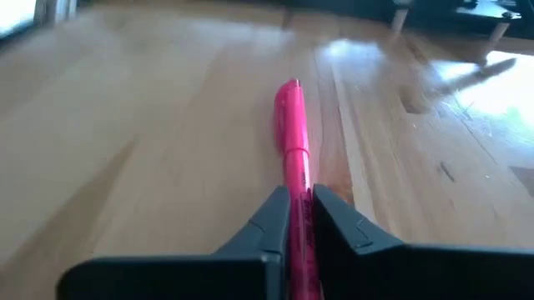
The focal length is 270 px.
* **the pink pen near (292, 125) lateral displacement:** left by 0.3 cm
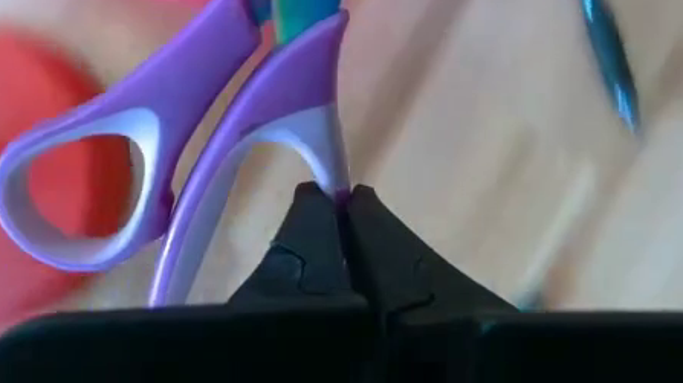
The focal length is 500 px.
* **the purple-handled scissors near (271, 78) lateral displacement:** left by 1.7 cm
